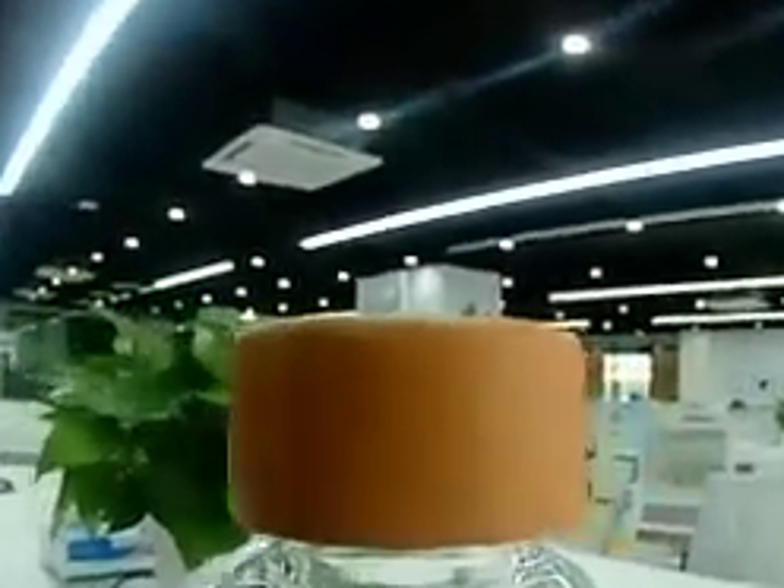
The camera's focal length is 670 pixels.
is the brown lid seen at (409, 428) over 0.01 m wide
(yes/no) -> yes
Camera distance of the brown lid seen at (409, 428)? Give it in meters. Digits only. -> 0.074
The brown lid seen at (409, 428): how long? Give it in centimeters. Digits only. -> 4.7
